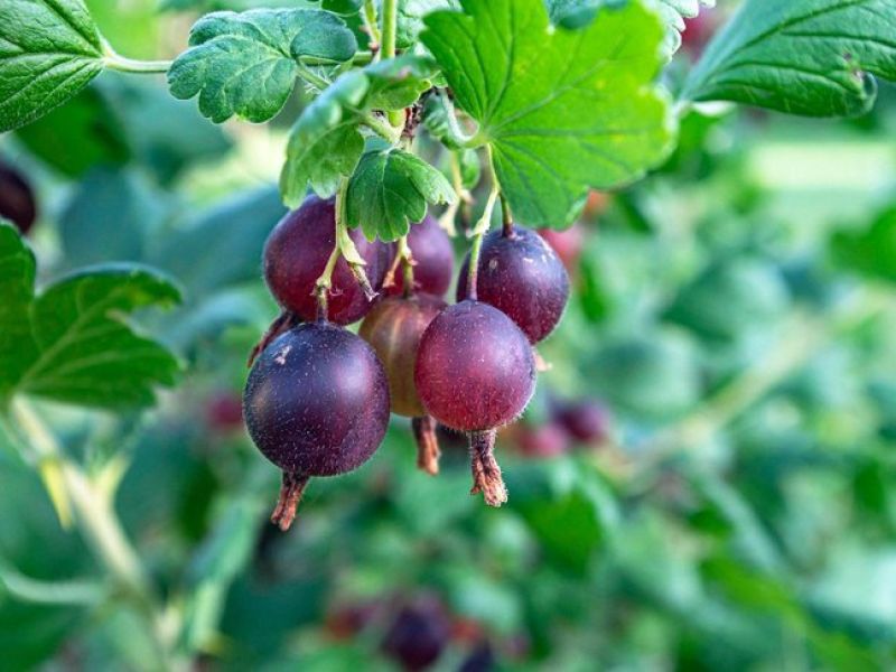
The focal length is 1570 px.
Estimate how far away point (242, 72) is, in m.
0.160
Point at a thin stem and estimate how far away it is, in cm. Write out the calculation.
Position in the image: (482, 230)
Edge pixels: (469, 297), (491, 148)
Apparent span = sqrt((491 - 469)^2 + (297 - 148)^2) = 151 px
Actual span: about 1.5 cm
Depth = focal length * actual span / apparent span = 1570 * 1.5 / 151 = 15.6 cm
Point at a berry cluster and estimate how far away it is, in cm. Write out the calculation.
Position in the image: (395, 344)
Edge pixels: (243, 400), (568, 286)
Apparent span = sqrt((568 - 243)^2 + (400 - 286)^2) = 344 px
Actual span: about 3.5 cm
Depth = focal length * actual span / apparent span = 1570 * 3.5 / 344 = 16.0 cm
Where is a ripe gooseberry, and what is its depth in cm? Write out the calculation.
Position in the image: (315, 408)
Edge pixels: (286, 529), (333, 325)
Apparent span = sqrt((333 - 286)^2 + (529 - 325)^2) = 209 px
Actual span: about 2.0 cm
Depth = focal length * actual span / apparent span = 1570 * 2.0 / 209 = 15.0 cm
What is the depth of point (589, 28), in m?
0.143
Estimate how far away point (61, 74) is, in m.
0.167
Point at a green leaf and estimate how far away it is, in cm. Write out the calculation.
Position in the image: (253, 58)
Edge pixels: (170, 87), (345, 27)
Apparent span = sqrt((345 - 170)^2 + (87 - 27)^2) = 185 px
Actual span: about 1.9 cm
Depth = focal length * actual span / apparent span = 1570 * 1.9 / 185 = 16.1 cm
